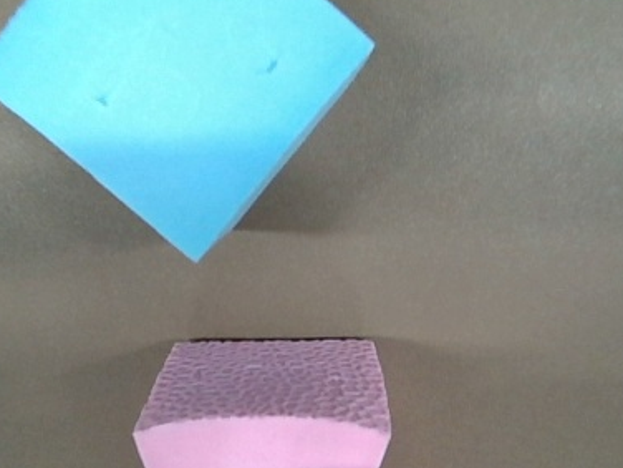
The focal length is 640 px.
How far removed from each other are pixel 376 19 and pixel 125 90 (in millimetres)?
86

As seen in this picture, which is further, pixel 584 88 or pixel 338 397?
pixel 584 88

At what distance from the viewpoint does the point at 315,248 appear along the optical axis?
197 millimetres

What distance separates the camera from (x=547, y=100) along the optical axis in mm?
191

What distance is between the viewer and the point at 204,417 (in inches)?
5.42

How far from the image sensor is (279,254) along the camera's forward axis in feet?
0.648

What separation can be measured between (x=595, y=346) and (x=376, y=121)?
98mm

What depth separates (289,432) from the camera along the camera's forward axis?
0.451 feet

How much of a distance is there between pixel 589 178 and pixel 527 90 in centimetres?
3.2

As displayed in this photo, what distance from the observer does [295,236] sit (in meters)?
0.197

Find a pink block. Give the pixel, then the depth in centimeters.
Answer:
(259, 442), 13.7 centimeters

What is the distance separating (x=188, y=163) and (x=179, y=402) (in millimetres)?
55

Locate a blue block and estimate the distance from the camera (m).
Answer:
[169,68], 0.134 m

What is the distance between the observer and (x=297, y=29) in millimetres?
132

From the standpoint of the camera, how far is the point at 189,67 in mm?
133

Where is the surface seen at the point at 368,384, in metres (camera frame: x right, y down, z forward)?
(0.014, 0.038, 0.159)

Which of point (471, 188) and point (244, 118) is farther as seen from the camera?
point (471, 188)

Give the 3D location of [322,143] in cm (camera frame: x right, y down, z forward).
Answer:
(0.3, -2.7, 19.3)
